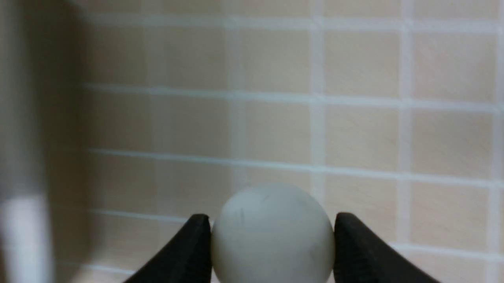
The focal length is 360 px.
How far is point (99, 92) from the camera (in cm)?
22.2
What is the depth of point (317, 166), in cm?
20.9
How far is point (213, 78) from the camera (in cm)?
21.1
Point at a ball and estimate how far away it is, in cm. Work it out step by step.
Position in the image: (272, 230)
Edges: (212, 233), (332, 233)
Apparent size = 332 − 212 = 120 px
Actual size ≈ 3.7 cm
Distance = focal length × actual size ÷ apparent size = 360 × 3.7 ÷ 120 = 11.1 cm
